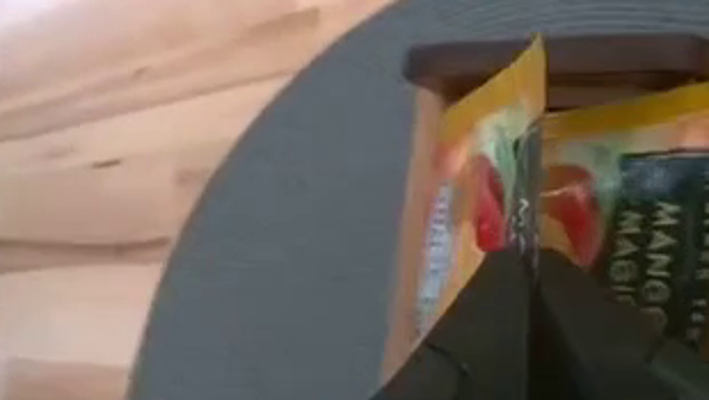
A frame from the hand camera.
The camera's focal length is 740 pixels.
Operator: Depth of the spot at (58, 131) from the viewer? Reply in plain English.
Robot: I'd estimate 39.6 cm.
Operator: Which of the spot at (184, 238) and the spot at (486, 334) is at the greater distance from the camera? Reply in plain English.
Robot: The spot at (184, 238), I'd say.
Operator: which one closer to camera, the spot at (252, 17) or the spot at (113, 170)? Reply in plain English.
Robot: The spot at (252, 17) is closer to the camera.
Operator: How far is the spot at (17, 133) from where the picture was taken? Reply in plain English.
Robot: Depth: 42.3 cm.
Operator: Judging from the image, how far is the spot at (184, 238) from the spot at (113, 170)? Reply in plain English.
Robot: Looks like 6.6 cm.
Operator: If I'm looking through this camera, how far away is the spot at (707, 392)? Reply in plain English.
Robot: Its depth is about 6.3 cm.
